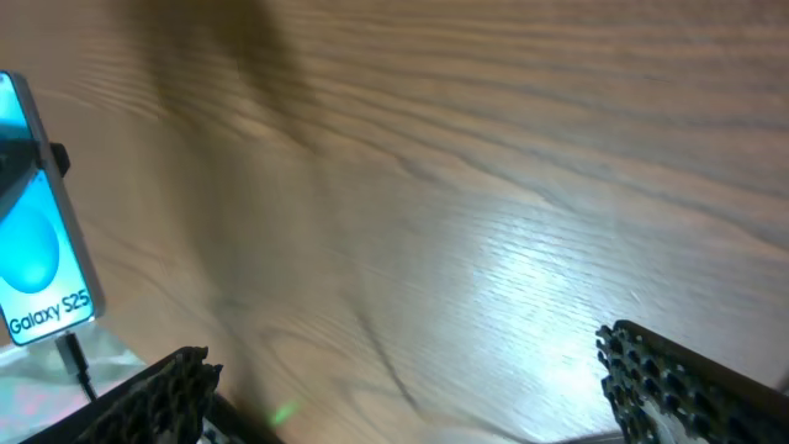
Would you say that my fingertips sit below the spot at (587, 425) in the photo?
no
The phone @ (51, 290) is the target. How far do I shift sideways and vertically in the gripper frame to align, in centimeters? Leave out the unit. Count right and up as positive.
-18.8, -5.5
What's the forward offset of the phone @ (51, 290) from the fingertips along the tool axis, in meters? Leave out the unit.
0.109
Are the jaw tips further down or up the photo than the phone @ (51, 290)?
down
